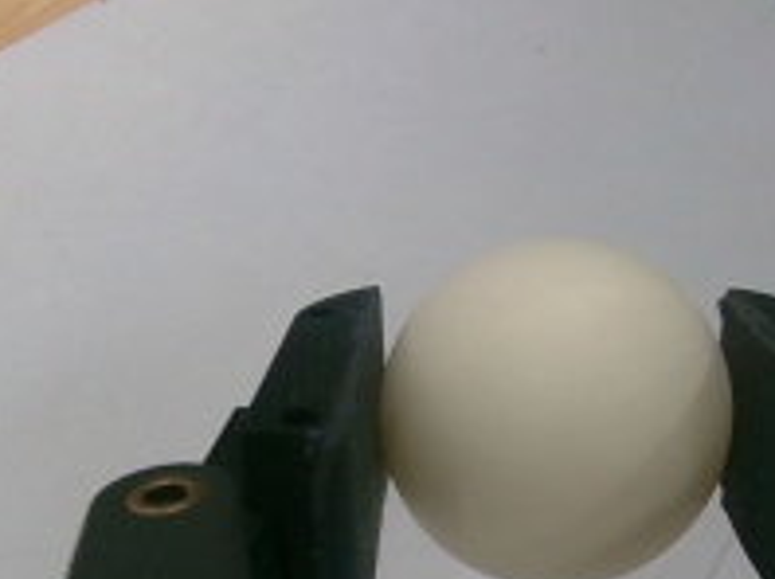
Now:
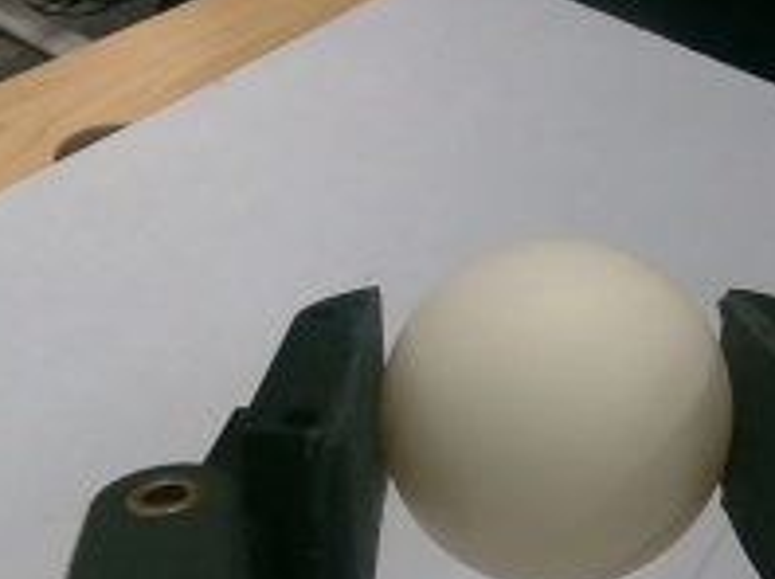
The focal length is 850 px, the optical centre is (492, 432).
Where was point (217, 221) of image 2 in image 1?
[101, 173]
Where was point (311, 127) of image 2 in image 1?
[218, 51]
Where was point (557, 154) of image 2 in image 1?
[516, 77]
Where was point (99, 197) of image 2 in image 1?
out of view
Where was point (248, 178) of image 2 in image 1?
[140, 117]
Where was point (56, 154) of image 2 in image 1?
out of view
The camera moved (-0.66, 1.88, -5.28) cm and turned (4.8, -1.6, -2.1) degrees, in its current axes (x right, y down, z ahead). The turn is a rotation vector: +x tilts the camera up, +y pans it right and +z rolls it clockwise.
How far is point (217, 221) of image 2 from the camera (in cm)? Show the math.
In image 1: (101, 173)
Lens distortion: small
With the camera's turn undone = (101, 173) rotated by (-4.8, 1.6, 2.1) degrees = (146, 239)
Disparity in x = 146 − 217 = -71 px
Pixels from centre = 146 − 492 = -346 px
Depth = (focal length × move right − pixels from centre × move ahead) / disparity = (850 × (-0.66) − (-346) × (-5.28)) / (-71) = (-561 − 1826.88) / (-71) = -2387.88 / (-71) = 33.6 cm
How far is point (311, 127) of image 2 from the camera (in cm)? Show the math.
In image 1: (218, 51)
Lens distortion: small
With the camera's turn undone = (218, 51) rotated by (-4.8, 1.6, 2.1) degrees = (265, 127)
Disparity in x = 265 − 311 = -46 px
Pixels from centre = 265 − 492 = -227 px
Depth = (focal length × move right − pixels from centre × move ahead) / disparity = (850 × (-0.66) − (-227) × (-5.28)) / (-46) = (-561 − 1198.56) / (-46) = -1759.56 / (-46) = 38.3 cm
